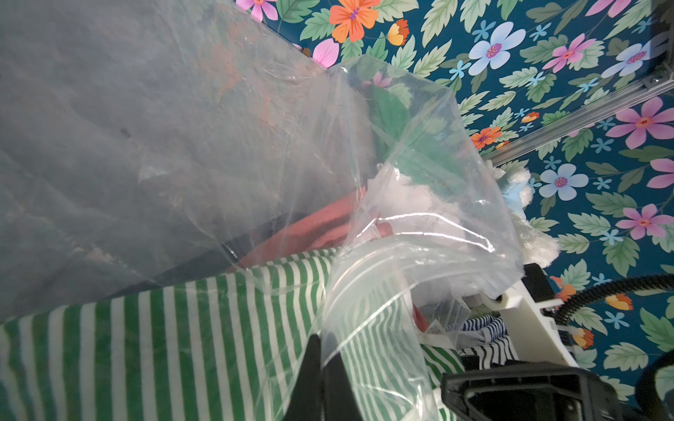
Point (238,116) is at a depth of 0.243 m.
Point (565,273) lies at roughly 0.571 m from the camera.
Between point (589,363) and point (162,208), the one closer to the camera is point (162,208).
